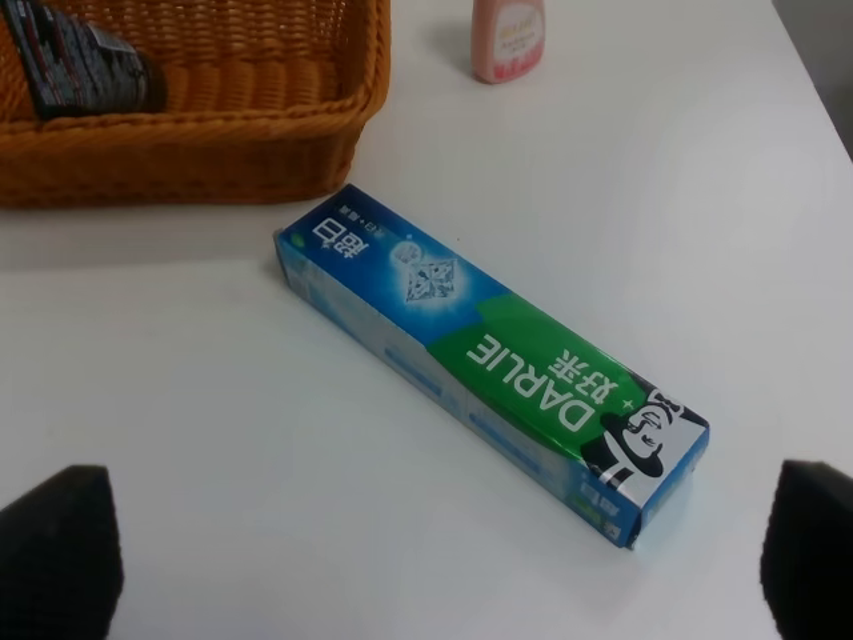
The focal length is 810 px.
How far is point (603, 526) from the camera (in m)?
0.370
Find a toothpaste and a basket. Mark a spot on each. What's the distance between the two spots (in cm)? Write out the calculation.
Toothpaste: pixel (491, 363), depth: about 38.4 cm
Basket: pixel (201, 147), depth: about 44.3 cm
Gap in the image plane: about 19.1 cm
Depth gap = 44.3 - 38.4 = 5.9 cm
Distance = sqrt(gap in the image plane^2 + depth gap^2) = sqrt(19.1^2 + 5.9^2) = 20.0 cm
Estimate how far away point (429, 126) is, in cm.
54.7
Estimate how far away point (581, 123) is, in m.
0.545
